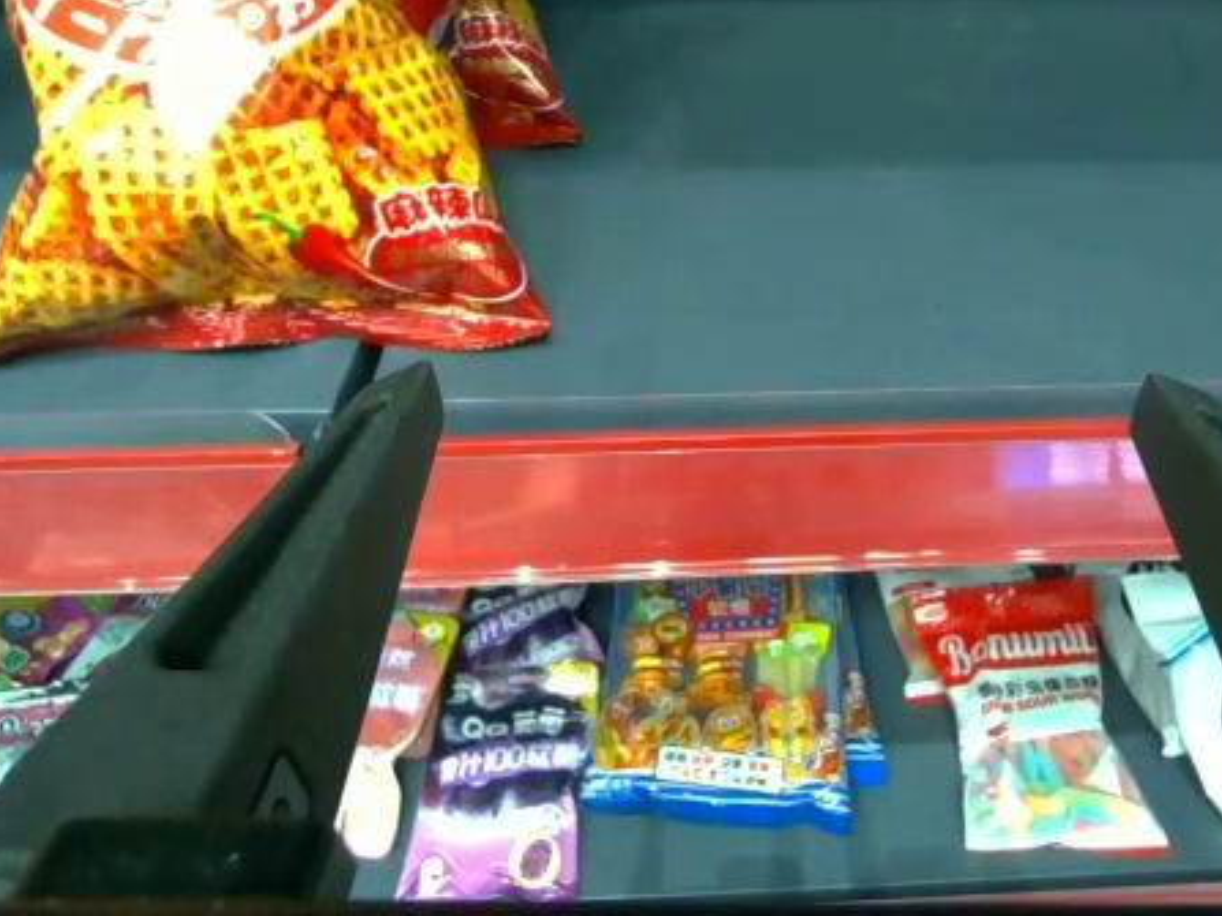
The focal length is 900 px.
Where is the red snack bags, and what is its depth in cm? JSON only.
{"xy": [236, 151], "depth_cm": 22.5}
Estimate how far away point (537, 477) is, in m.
0.230
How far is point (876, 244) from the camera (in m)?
0.302
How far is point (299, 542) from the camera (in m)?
0.091
